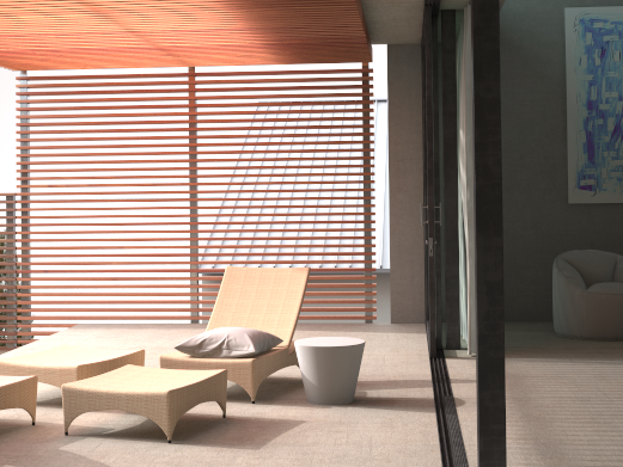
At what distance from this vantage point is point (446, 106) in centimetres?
912

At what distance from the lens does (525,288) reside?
1112cm

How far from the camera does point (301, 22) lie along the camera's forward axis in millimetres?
8500

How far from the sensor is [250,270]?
26.7ft

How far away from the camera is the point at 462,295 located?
986cm

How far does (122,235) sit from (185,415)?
1255cm

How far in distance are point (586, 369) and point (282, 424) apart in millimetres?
2833

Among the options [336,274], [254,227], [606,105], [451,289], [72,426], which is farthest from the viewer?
[254,227]

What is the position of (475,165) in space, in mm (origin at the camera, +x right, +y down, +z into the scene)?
(743, -310, 4785)

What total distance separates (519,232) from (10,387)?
634 cm

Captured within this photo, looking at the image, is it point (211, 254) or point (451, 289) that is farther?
point (211, 254)

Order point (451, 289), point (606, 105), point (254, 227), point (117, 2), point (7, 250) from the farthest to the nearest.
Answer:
point (254, 227)
point (7, 250)
point (606, 105)
point (451, 289)
point (117, 2)

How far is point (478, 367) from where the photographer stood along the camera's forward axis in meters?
4.82

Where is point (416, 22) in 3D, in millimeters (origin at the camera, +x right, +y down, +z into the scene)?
(979, -1968, 9732)

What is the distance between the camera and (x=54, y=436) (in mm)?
6133

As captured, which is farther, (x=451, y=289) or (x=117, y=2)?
(x=451, y=289)

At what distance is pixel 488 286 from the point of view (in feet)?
15.7

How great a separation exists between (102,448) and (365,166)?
6.02 meters

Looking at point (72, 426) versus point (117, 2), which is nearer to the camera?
point (72, 426)

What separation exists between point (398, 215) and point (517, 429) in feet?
17.4

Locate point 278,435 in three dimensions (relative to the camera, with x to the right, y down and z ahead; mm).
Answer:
(-191, 1148, 6097)

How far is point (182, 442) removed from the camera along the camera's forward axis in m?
5.95

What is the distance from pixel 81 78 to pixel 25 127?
84 cm
